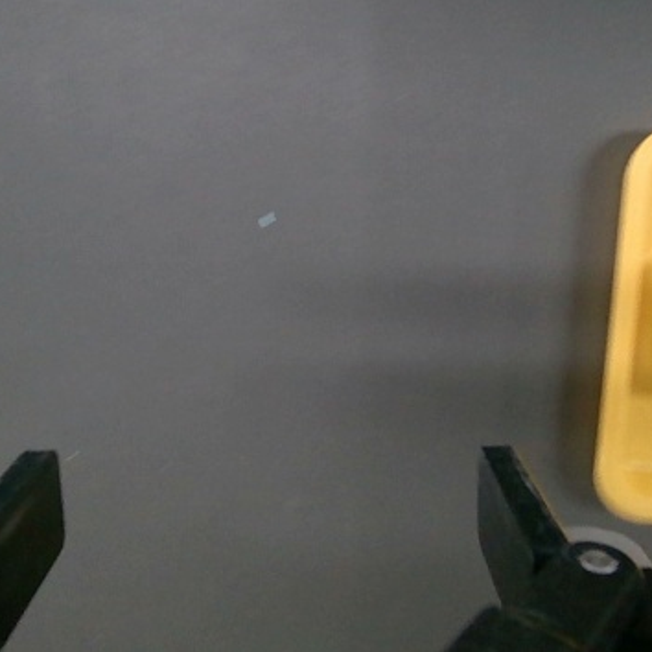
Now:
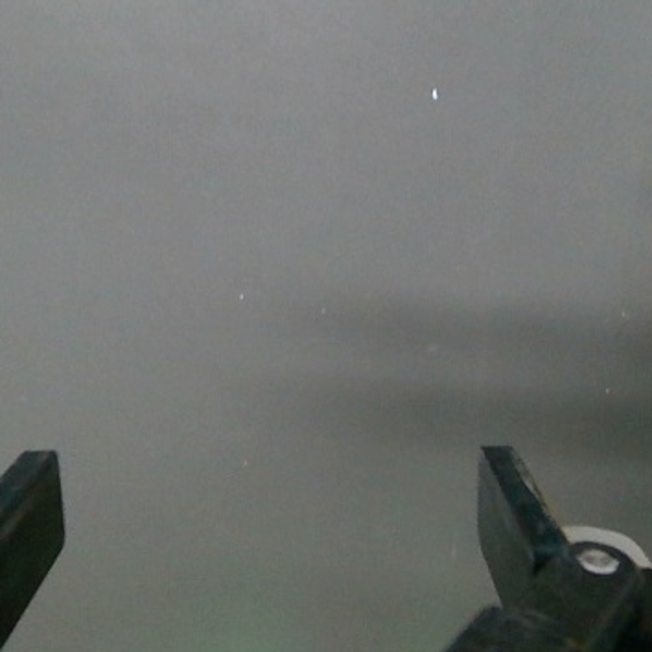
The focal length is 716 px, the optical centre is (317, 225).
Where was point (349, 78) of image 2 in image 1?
[162, 203]
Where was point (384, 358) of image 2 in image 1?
[230, 517]
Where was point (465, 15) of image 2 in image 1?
[288, 126]
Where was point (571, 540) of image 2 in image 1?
on the gripper
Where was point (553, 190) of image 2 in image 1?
[407, 319]
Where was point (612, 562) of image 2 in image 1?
on the gripper
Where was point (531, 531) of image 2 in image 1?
on the gripper
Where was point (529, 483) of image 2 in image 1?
on the gripper
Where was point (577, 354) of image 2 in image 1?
[452, 502]
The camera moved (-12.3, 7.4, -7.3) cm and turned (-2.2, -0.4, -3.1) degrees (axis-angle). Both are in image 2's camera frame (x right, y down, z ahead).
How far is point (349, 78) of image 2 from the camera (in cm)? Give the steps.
Same point in image 1: (162, 203)
Lens distortion: small
Corrected for the turn = (162, 203) rotated by (2.2, 0.4, 3.1) degrees = (169, 167)
Shift in x = 169 - 349 = -180 px
Pixels from centre = 169 - 317 = -148 px
Depth = (focal length * move right - pixels from centre * move ahead) / shift = (716 * (-12.3) - (-148) * (-7.3)) / (-180) = (-8806.8 - 1080.4) / (-180) = -9887.2 / (-180) = 54.9 cm
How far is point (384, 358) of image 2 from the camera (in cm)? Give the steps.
Same point in image 1: (230, 517)
Lens distortion: small
Corrected for the turn = (230, 517) rotated by (2.2, 0.4, 3.1) degrees = (222, 480)
Shift in x = 222 - 384 = -162 px
Pixels from centre = 222 - 317 = -95 px
Depth = (focal length * move right - pixels from centre * move ahead) / shift = (716 * (-12.3) - (-95) * (-7.3)) / (-162) = (-8806.8 - 693.5) / (-162) = -9500.3 / (-162) = 58.6 cm
